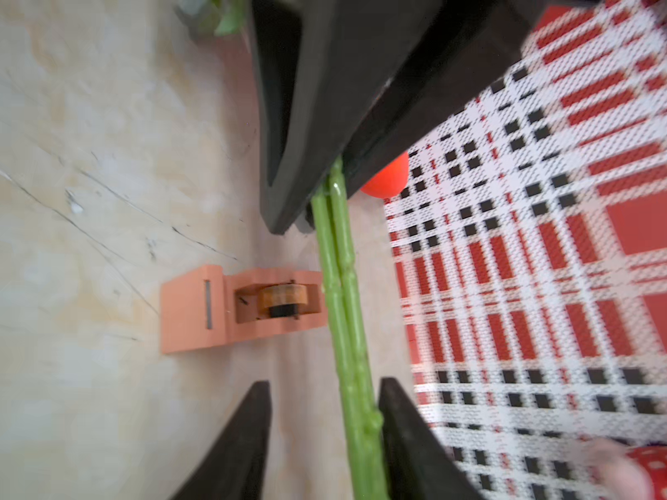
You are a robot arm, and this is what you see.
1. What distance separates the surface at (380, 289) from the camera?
469 millimetres.
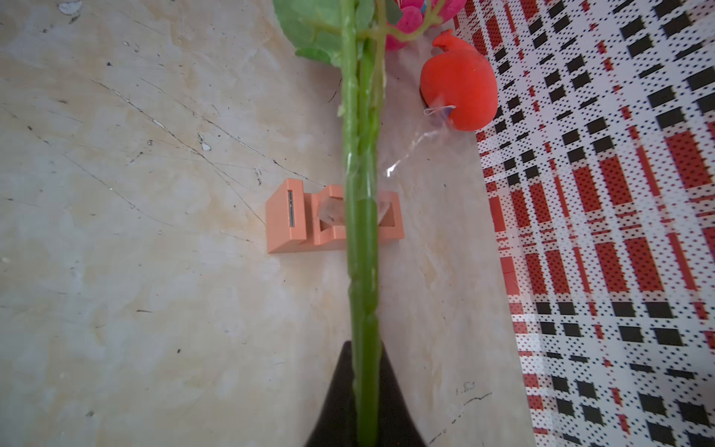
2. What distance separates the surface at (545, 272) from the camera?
435 millimetres.
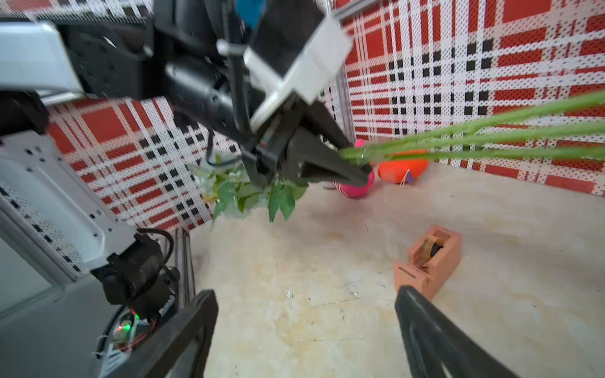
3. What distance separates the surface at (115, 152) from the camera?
586 millimetres.
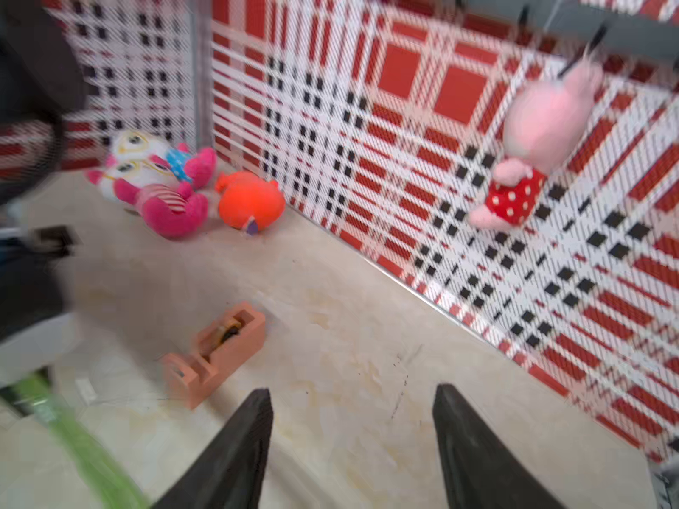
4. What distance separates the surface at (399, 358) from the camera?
463 millimetres.
